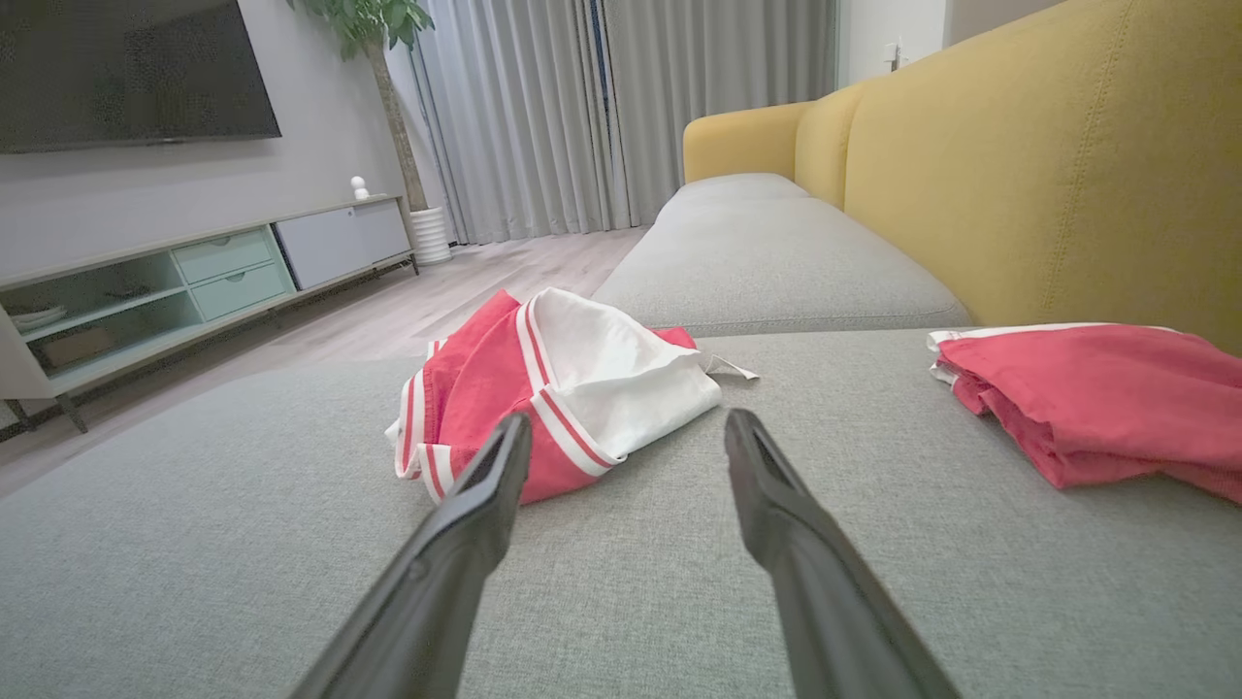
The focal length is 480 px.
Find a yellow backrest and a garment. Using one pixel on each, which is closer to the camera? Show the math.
Yellow backrest: at (1045, 147), depth ≈ 49.7 cm
Garment: at (554, 357), depth ≈ 30.9 cm
Compare the depths: 30.9 < 49.7
Answer: garment
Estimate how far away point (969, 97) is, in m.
0.662
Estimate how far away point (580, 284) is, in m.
2.299
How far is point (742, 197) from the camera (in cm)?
157.0
